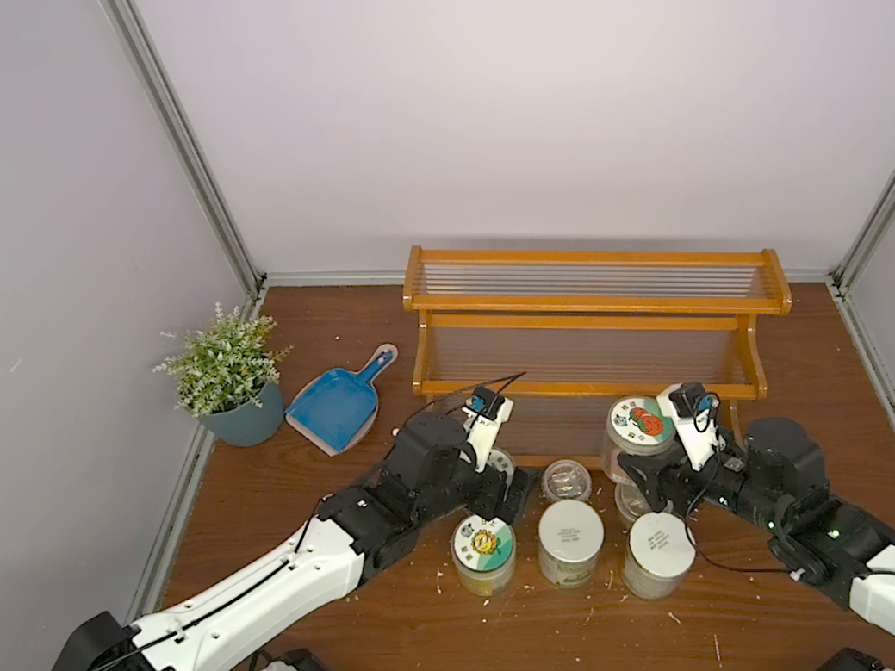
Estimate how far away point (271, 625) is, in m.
0.499
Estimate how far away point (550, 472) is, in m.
0.899
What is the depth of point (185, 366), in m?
0.892
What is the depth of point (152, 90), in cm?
93.7
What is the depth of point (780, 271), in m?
0.813
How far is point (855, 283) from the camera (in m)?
1.248
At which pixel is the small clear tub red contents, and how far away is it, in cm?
(564, 479), 89.4 cm
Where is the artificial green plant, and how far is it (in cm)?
(224, 363), 89.0 cm
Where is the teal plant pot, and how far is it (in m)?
(252, 423), 0.915 m
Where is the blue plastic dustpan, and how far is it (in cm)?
(335, 408), 104.8 cm
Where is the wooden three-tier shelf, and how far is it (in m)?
(531, 328), 0.959 m
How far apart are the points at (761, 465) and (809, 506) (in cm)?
6.0
